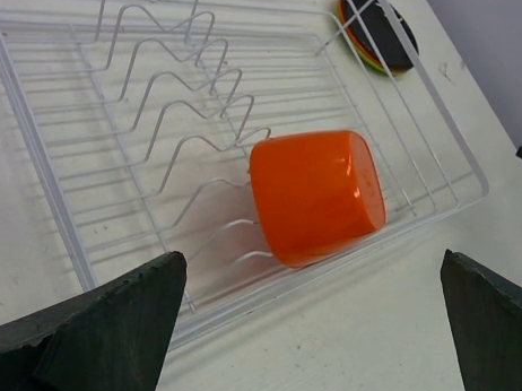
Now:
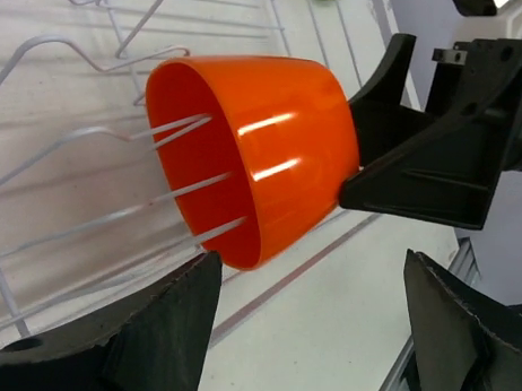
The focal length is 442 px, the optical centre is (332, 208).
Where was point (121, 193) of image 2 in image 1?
[245, 233]
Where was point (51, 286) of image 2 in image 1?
[205, 292]
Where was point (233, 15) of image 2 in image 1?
[315, 104]
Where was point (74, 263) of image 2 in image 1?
[218, 278]
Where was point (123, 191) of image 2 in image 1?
[246, 231]
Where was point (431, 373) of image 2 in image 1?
on the gripper
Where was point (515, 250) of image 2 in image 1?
out of view
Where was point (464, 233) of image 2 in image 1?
out of view
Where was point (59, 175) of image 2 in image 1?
[206, 223]
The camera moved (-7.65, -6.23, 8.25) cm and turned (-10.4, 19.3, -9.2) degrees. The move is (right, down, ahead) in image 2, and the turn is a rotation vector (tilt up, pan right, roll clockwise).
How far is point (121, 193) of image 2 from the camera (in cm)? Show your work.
In image 1: (245, 233)
Lens distortion: small
With the camera's turn undone = (245, 233) rotated by (10.4, -19.3, 9.2) degrees = (74, 120)
Shift in y = 120 − 193 = -73 px
Pixels from centre = 120 − 208 = -88 px
Depth = (focal length × move down − pixels from centre × move ahead) ÷ shift = (442 × (-6.23) − (-88) × 8.25) ÷ (-73) = (-2753.66 − (-726)) ÷ (-73) = -2027.66 ÷ (-73) = 27.8 cm
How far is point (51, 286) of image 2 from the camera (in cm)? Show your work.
In image 1: (205, 292)
Lens distortion: small
With the camera's turn undone = (205, 292) rotated by (10.4, -19.3, 9.2) degrees = (15, 180)
Shift in y = 180 − 286 = -106 px
Pixels from centre = 180 − 208 = -28 px
Depth = (focal length × move down − pixels from centre × move ahead) ÷ shift = (442 × (-6.23) − (-28) × 8.25) ÷ (-106) = (-2753.66 − (-231)) ÷ (-106) = -2522.66 ÷ (-106) = 23.8 cm
